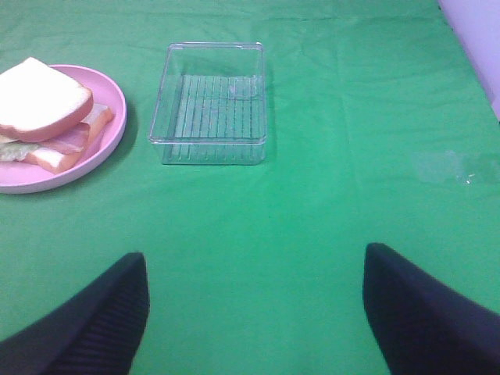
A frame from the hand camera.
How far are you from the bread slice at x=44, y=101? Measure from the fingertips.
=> 16.7 inches
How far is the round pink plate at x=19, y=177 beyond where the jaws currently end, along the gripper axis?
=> 12.5 inches
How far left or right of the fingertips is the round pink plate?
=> Left: 9.9 inches
